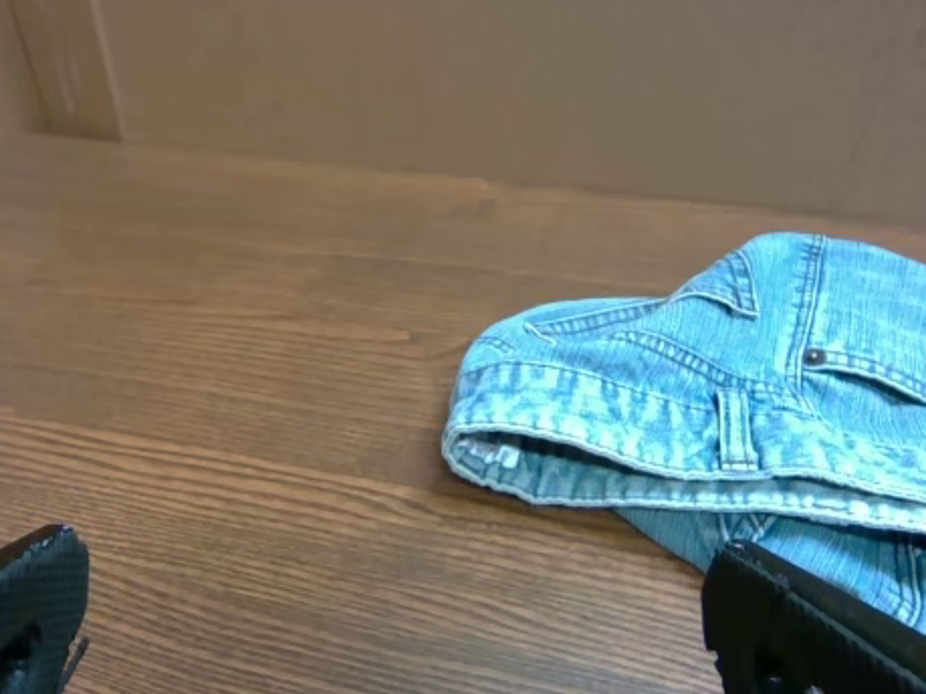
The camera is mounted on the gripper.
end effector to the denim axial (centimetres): 16
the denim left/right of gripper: right
